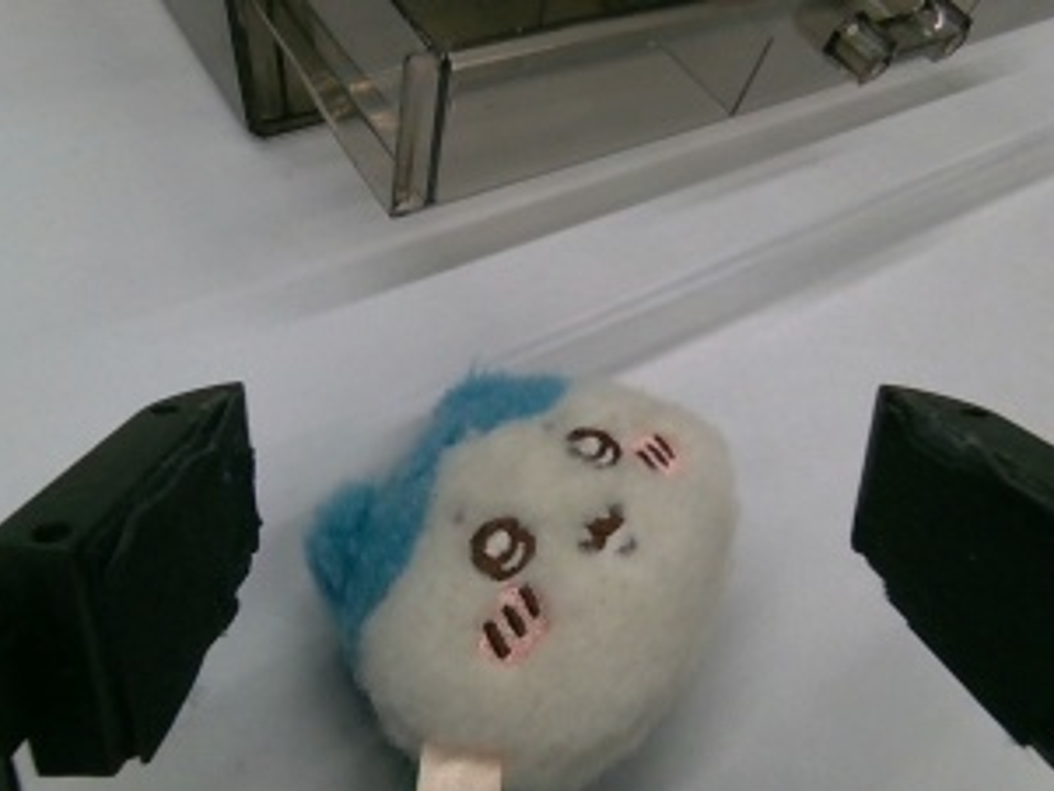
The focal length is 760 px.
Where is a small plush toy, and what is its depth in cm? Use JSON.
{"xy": [548, 586], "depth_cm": 9.5}
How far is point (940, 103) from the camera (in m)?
0.235
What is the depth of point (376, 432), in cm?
14.2
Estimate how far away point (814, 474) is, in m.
0.150
